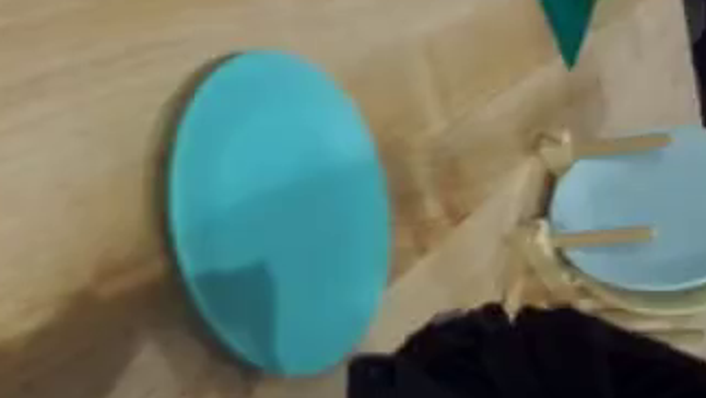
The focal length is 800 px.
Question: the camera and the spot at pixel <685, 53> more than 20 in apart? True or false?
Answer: True.

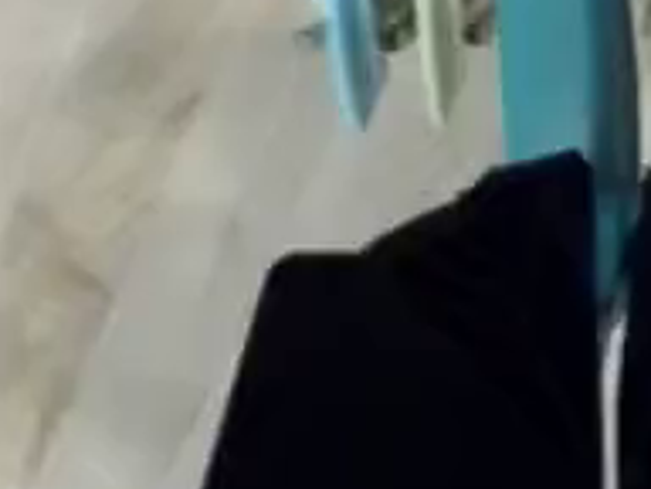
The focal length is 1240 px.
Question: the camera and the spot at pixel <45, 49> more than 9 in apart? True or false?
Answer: True.

